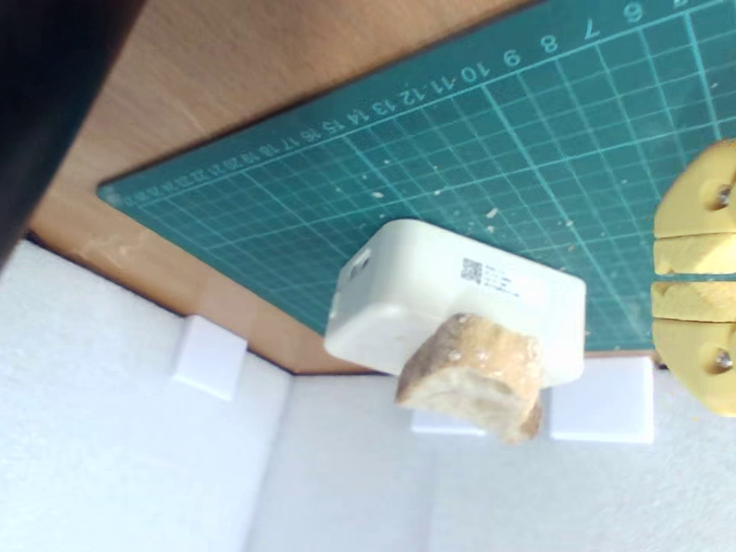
How far back from the lens is the spot at pixel (416, 291)? Use millimetres. Roughly is fine.
=> It's about 323 mm away.
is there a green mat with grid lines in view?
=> yes, there's a green gridded mat in view.
Between point (136, 386) and the spot at pixel (416, 291), how far is it? Use millimetres. Roughly is fine.
=> That's roughly 338 mm.
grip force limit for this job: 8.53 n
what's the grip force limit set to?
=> the grip force limit is set to 8.53 n.
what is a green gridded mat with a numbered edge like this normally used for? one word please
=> cutting
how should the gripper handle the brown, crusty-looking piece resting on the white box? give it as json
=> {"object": "brown crusty-looking piece", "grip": "gentle", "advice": "close slowly around its sides and lift straight up so it doesn't crumble or nudge the white box"}
